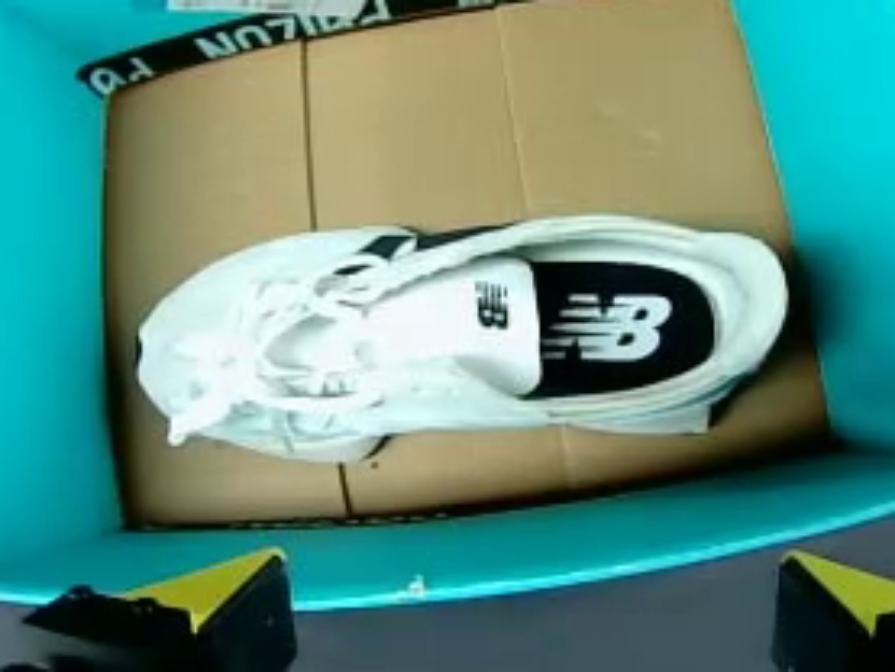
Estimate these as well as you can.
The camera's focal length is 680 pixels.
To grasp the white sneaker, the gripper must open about 7.3 centimetres.
